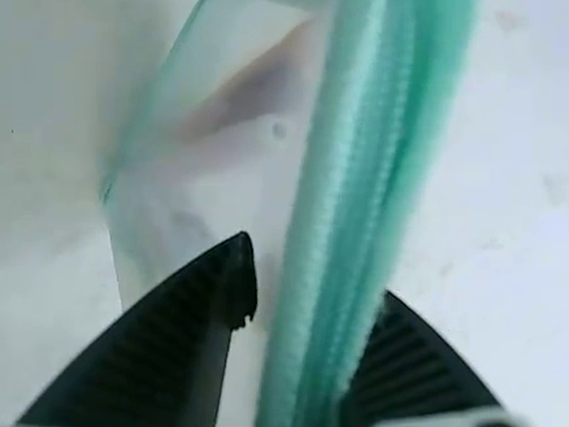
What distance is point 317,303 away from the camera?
0.097 metres

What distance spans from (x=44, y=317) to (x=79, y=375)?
17.2 cm

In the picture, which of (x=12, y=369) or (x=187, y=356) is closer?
(x=187, y=356)

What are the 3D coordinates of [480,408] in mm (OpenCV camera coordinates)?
(29, 29, 87)

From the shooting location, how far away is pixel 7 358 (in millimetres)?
249

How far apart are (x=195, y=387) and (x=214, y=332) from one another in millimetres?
16

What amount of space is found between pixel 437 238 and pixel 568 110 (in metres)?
0.099

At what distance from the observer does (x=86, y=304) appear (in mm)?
252

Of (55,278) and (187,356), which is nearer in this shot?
(187,356)

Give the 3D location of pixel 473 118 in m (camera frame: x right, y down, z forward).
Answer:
(0.094, -0.047, 0.284)

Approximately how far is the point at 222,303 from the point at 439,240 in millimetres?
187

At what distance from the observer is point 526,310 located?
11.53 inches

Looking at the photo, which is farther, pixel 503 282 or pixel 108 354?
pixel 503 282

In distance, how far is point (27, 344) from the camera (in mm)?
250

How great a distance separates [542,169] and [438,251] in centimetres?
7.1

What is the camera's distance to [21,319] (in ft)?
0.819

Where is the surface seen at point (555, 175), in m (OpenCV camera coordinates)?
(0.139, -0.019, 0.294)

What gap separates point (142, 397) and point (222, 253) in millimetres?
47

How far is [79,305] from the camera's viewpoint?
0.826ft

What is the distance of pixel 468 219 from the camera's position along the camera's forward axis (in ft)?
0.935

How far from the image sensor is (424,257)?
0.281 metres
